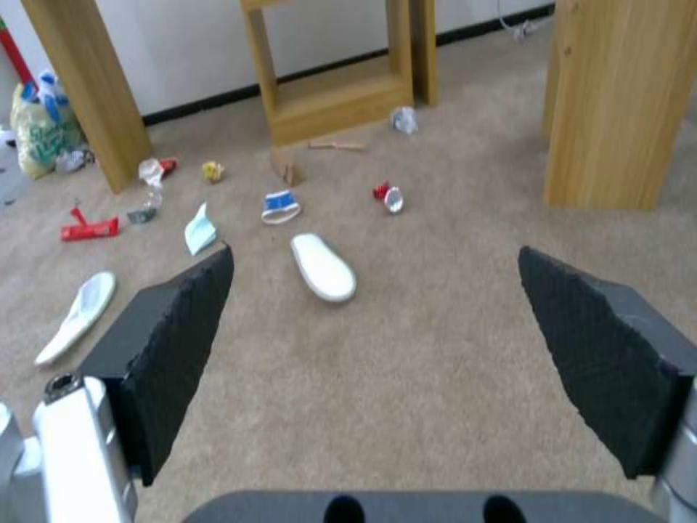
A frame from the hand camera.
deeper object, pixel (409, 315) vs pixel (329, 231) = pixel (329, 231)
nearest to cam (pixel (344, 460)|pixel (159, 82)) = pixel (344, 460)
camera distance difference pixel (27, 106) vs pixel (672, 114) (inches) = 38.0
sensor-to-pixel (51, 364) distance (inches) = 33.8
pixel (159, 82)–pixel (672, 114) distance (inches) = 83.3
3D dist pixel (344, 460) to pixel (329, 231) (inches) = 20.5
